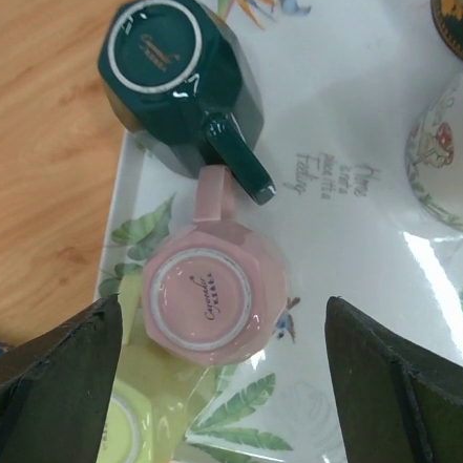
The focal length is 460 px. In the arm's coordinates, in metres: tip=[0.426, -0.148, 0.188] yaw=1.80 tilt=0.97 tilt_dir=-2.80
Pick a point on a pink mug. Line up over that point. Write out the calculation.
Pink mug: pixel (213, 298)
Where the gripper would land: (241, 298)
Offset right in the picture ~ -0.014 m
Offset up in the picture ~ 0.000 m
Picture right, in the arm's axes = (cos(yaw), sin(yaw)) = (cos(1.80), sin(1.80)) = (-0.227, 0.974)
Picture up, in the arm's axes = (-sin(yaw), cos(yaw)) = (-0.974, -0.227)
Move = offset right * picture right + offset up * picture up = -0.014 * (-0.227, 0.974) + 0.000 * (-0.974, -0.227) = (0.003, -0.014) m
Target = tip + move = (0.426, -0.148) + (0.003, -0.014) = (0.429, -0.162) m
Length of the move = sqrt(0.003**2 + (-0.014)**2) = 0.014 m
Lined up already (within 0.02 m)? 0.014 < 0.02, so yes
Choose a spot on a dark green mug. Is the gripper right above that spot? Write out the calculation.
Dark green mug: pixel (183, 93)
Where the gripper would land: (241, 298)
Offset right in the picture ~ -0.030 m
Offset up in the picture ~ 0.097 m
Picture right, in the arm's axes = (cos(yaw), sin(yaw)) = (cos(1.80), sin(1.80)) = (-0.227, 0.974)
Picture up, in the arm's axes = (-sin(yaw), cos(yaw)) = (-0.974, -0.227)
Move = offset right * picture right + offset up * picture up = -0.030 * (-0.227, 0.974) + 0.097 * (-0.974, -0.227) = (-0.088, -0.051) m
Target = tip + move = (0.426, -0.148) + (-0.088, -0.051) = (0.338, -0.199) m
Length of the move = sqrt((-0.088)**2 + (-0.051)**2) = 0.102 m
Lined up (within 0.02 m)? 0.102 >= 0.02, so no
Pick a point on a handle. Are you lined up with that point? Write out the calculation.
Handle: pixel (223, 133)
Where the gripper would land: (241, 298)
Offset right in the picture ~ -0.015 m
Offset up in the picture ~ 0.087 m
Picture right, in the arm's axes = (cos(yaw), sin(yaw)) = (cos(1.80), sin(1.80)) = (-0.227, 0.974)
Picture up, in the arm's axes = (-sin(yaw), cos(yaw)) = (-0.974, -0.227)
Move = offset right * picture right + offset up * picture up = -0.015 * (-0.227, 0.974) + 0.087 * (-0.974, -0.227) = (-0.081, -0.034) m
Target = tip + move = (0.426, -0.148) + (-0.081, -0.034) = (0.345, -0.182) m
Length of the move = sqrt((-0.081)**2 + (-0.034)**2) = 0.088 m
Lined up (within 0.02 m)? 0.088 >= 0.02, so no
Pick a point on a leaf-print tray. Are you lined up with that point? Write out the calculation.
Leaf-print tray: pixel (353, 62)
Where the gripper would land: (241, 298)
Offset right in the picture ~ 0.064 m
Offset up in the picture ~ 0.163 m
Picture right, in the arm's axes = (cos(yaw), sin(yaw)) = (cos(1.80), sin(1.80)) = (-0.227, 0.974)
Picture up, in the arm's axes = (-sin(yaw), cos(yaw)) = (-0.974, -0.227)
Move = offset right * picture right + offset up * picture up = 0.064 * (-0.227, 0.974) + 0.163 * (-0.974, -0.227) = (-0.173, 0.025) m
Target = tip + move = (0.426, -0.148) + (-0.173, 0.025) = (0.253, -0.123) m
Length of the move = sqrt((-0.173)**2 + 0.025**2) = 0.175 m
Lined up (within 0.02 m)? 0.175 >= 0.02, so no
